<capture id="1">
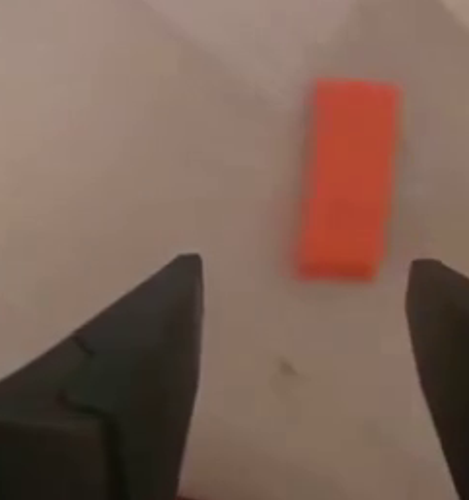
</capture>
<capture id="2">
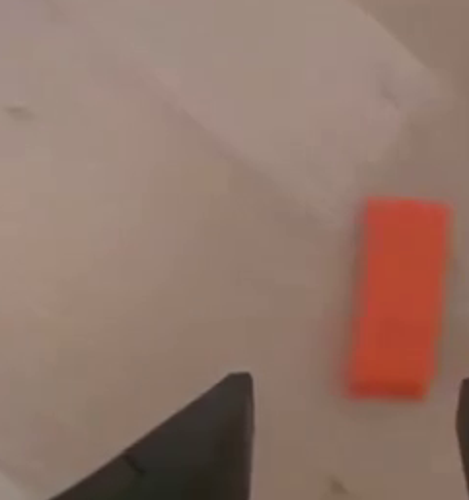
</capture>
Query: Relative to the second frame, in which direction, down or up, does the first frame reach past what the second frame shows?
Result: Down.
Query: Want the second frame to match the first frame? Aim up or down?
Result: Down.
